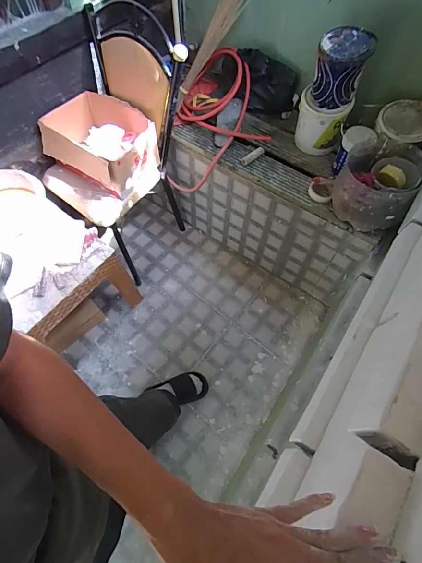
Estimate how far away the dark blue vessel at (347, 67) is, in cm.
105.1
